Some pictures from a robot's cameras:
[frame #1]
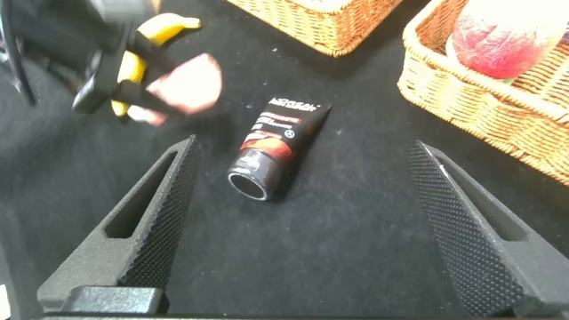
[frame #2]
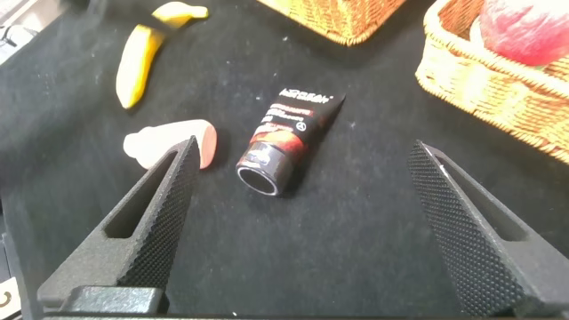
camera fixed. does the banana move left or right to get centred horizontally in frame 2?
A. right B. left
A
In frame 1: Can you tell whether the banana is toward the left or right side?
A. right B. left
B
